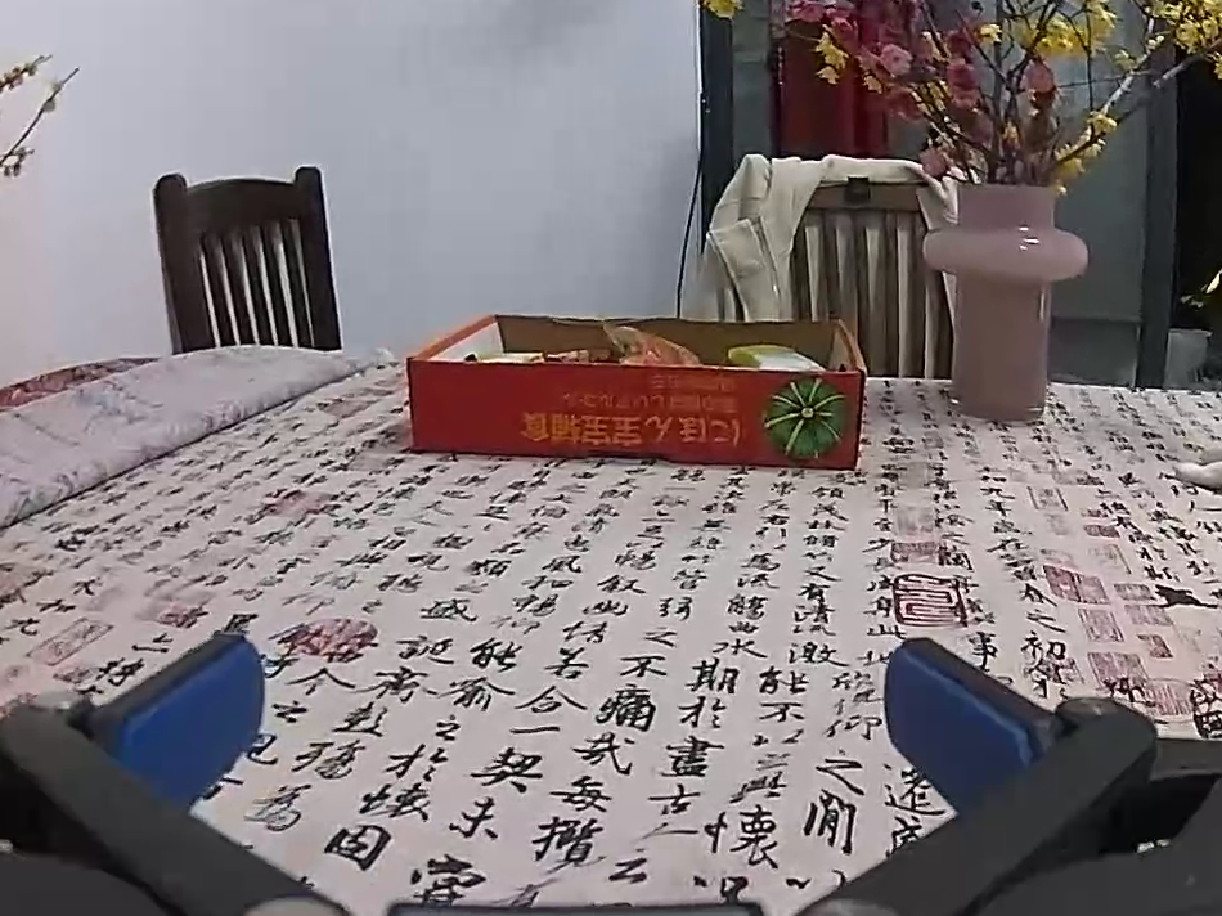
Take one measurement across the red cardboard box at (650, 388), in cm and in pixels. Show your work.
True span ≈ 32.1 cm
Endpoints: (407, 380), (862, 396)
Span in pixels = √((862 - 407)² + (396 - 380)²) = 455 px
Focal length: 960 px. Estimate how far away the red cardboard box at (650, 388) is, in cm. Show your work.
Distance = focal length · true span / span in pixels = 960 · 32.1 / 455 = 67.7 cm
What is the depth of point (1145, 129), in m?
2.06
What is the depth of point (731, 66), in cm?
210.8
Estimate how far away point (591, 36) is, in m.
2.12
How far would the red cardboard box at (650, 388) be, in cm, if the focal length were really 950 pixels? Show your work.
Distance = focal length · true span / span in pixels = 950 · 32.1 / 455 = 67.0 cm
